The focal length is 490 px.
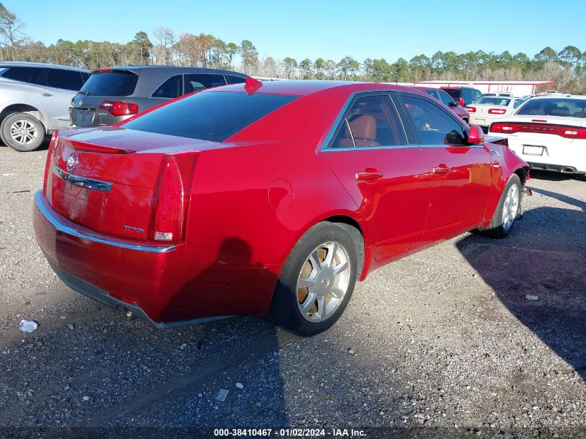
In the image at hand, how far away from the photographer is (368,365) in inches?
118

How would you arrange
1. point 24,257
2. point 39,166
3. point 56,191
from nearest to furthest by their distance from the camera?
point 56,191 < point 24,257 < point 39,166

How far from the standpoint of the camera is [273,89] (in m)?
3.63

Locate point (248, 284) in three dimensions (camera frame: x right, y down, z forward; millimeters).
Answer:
(-248, 367, 2774)

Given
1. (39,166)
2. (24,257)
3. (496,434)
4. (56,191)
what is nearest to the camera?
(496,434)

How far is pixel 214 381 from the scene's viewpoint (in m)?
2.77

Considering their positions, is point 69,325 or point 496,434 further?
point 69,325

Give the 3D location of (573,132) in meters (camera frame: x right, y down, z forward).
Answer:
(4.64, -1.45, 8.18)

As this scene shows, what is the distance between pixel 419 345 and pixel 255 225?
142 centimetres

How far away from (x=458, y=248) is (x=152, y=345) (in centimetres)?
345

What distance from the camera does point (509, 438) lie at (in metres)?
2.42

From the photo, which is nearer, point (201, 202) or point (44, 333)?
point (201, 202)

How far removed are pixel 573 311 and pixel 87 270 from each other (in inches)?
138

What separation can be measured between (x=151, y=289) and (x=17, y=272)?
221cm

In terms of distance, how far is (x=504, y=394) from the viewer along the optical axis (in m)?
2.77

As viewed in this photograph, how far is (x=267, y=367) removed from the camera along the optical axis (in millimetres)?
2920

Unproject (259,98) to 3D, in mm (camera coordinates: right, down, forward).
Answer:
(-238, -859, 3488)

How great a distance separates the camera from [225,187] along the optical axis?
2557 mm

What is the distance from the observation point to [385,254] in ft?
12.3

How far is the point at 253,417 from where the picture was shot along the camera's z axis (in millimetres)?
2492

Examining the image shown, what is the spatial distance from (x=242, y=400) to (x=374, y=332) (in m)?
1.14

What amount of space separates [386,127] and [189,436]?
8.41ft

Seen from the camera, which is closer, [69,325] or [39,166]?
[69,325]
